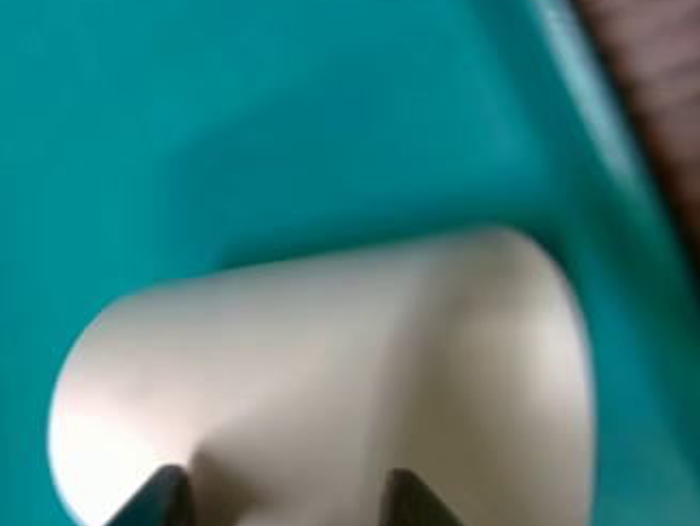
How far from the camera would you say the surface at 261,477 is?
8.9 cm
camera to the surface at 304,460 longer than camera to the surface at 367,37? True or false?
false
Please report the distance between the lens and the surface at 537,126.
12.7 cm
Is the surface at 498,218 farther from the camera than the surface at 197,208, or is it the other way around?
the surface at 197,208
So how far away from us is the surface at 595,270 in this picture?
13.0 cm
Tell me how far it is between the surface at 595,270 and the surface at 304,460.
7.0 cm
how far apart the surface at 197,208 and the surface at 367,37
6.3 cm
How far is the surface at 537,126 located from the surface at 498,218?
1.9 cm
